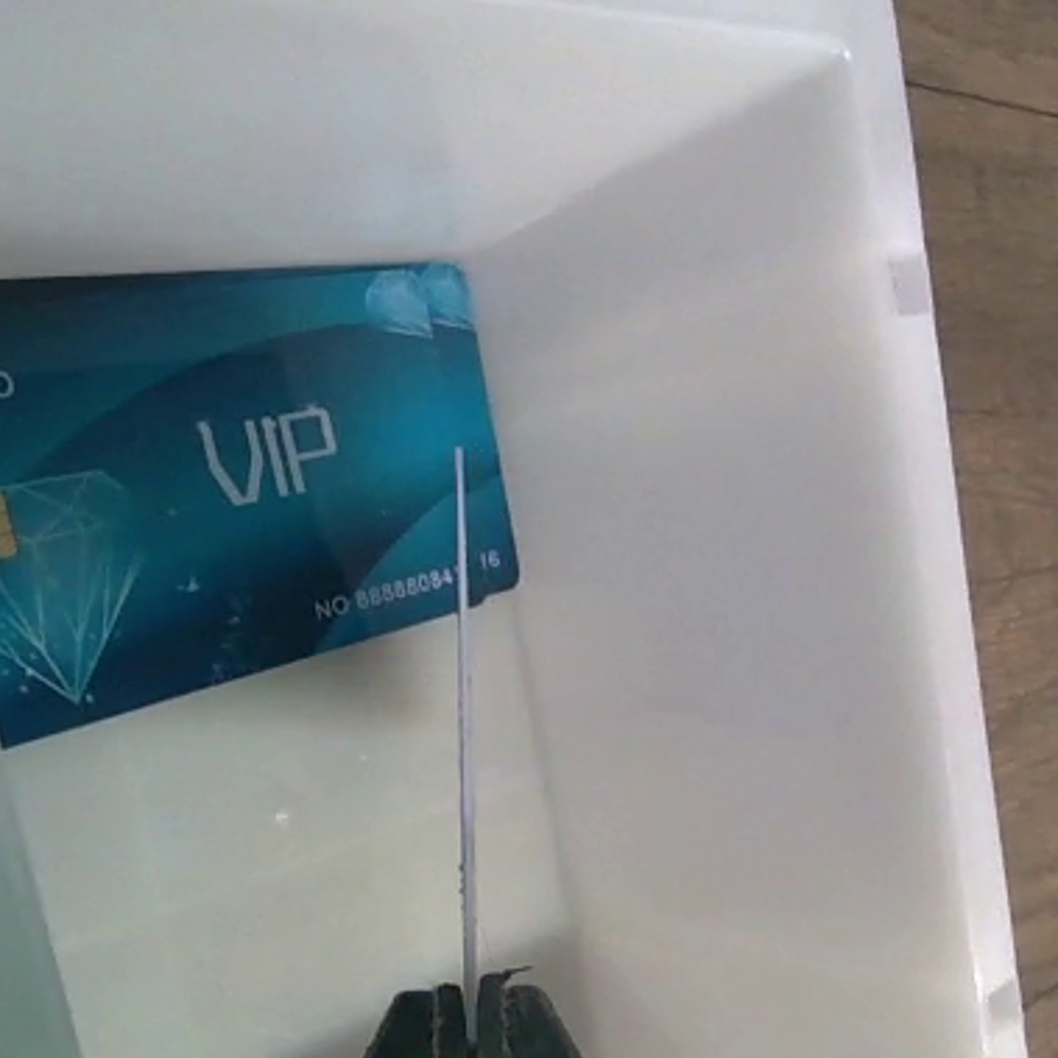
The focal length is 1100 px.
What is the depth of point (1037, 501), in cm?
28.5
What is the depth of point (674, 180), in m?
0.139
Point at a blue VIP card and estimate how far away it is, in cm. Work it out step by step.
Position in the image: (205, 520)
Edges: (173, 279), (270, 669)
Span in the image = sqrt((270 - 173)^2 + (669 - 279)^2) = 402 px
Actual span ≈ 5.6 cm
Depth = focal length * actual span / span in the image = 1100 * 5.6 / 402 = 15.3 cm
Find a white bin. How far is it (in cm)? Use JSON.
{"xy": [735, 534], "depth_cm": 14.6}
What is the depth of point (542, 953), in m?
0.194
